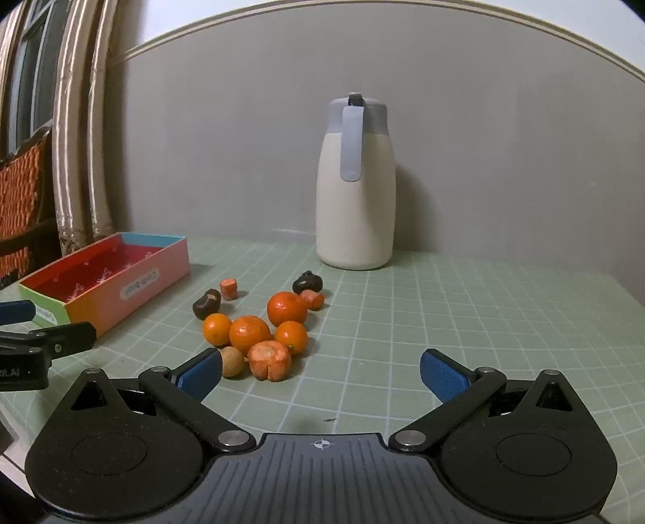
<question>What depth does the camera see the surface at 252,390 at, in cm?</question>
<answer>The camera is 23.0 cm from the surface at 252,390.</answer>
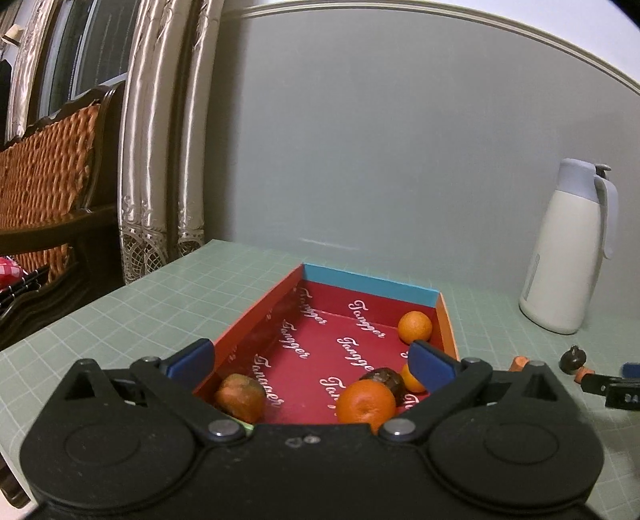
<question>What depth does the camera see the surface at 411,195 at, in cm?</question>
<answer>The camera is 50.7 cm from the surface at 411,195.</answer>
